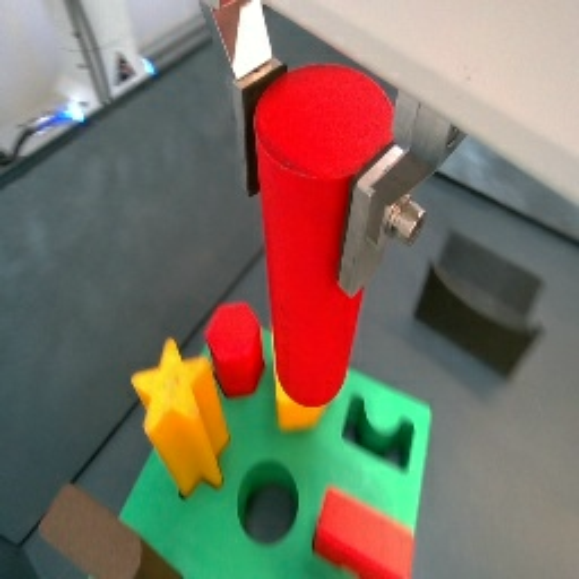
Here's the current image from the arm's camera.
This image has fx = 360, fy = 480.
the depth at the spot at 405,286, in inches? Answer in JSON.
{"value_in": 18.7}

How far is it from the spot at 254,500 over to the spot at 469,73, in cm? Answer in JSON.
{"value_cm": 34.2}

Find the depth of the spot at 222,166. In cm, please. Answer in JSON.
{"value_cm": 47.2}

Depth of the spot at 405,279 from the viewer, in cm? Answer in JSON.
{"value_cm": 48.2}

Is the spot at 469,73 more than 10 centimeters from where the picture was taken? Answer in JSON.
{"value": false}

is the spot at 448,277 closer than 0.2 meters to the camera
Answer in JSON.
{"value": false}

